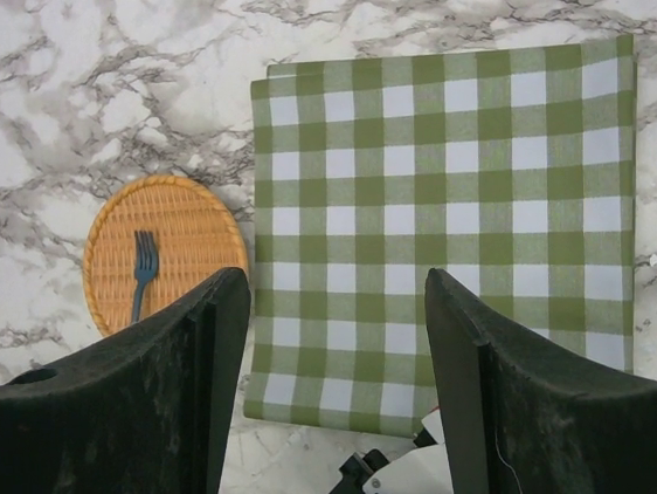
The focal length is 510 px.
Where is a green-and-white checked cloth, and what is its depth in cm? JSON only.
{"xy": [447, 160], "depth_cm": 40.0}
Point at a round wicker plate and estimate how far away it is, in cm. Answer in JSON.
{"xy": [165, 206], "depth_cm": 46.6}
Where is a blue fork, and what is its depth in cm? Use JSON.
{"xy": [147, 260], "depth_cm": 47.5}
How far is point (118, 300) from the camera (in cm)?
48.0
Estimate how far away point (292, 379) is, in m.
0.427
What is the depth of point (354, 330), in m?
0.422
